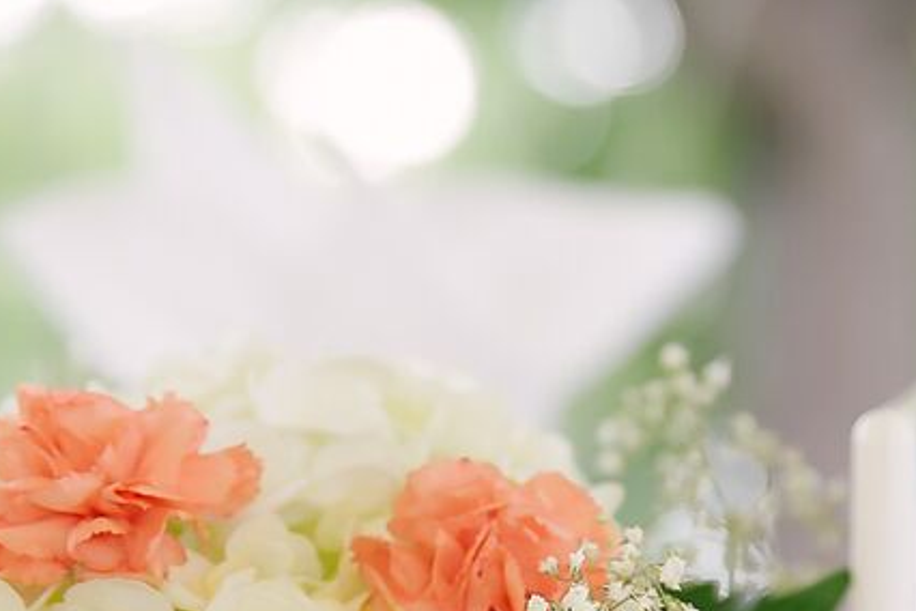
What's the camera's distance to the white napkin at pixel (358,259) in mm? Use a full sentence. From the viewpoint of this photo, the white napkin at pixel (358,259) is 1188 millimetres away.
Which one is less deep in the scene, pixel (151,224) or the coral carnation at pixel (95,487)? Use a full sentence. Of pixel (151,224) and the coral carnation at pixel (95,487), the lower depth value goes to the coral carnation at pixel (95,487).
How far is pixel (276,222) from me, looking through this camera in mm? Use a full sentence. The camera depth at pixel (276,222) is 1217 millimetres.
